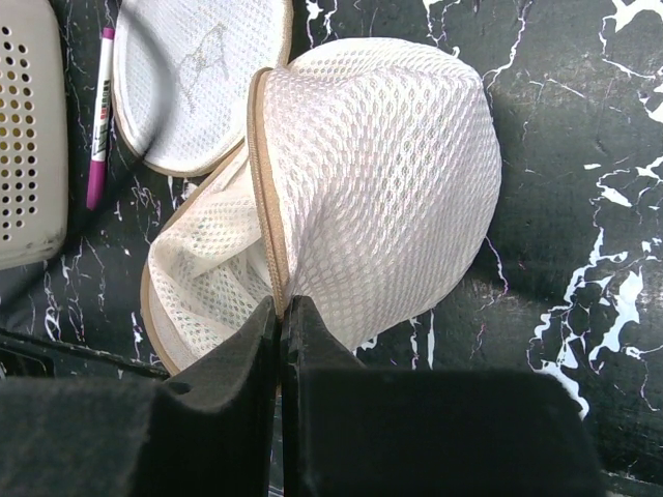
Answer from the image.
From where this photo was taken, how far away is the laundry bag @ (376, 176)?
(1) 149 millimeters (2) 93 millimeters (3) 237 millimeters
(1) 149 millimeters
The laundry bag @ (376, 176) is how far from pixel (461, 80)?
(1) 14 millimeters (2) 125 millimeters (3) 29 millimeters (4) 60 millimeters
(4) 60 millimeters
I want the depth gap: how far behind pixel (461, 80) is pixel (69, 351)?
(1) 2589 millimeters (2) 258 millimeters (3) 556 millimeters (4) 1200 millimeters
(2) 258 millimeters
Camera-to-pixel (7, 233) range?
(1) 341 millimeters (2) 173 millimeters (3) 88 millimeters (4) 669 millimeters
(1) 341 millimeters
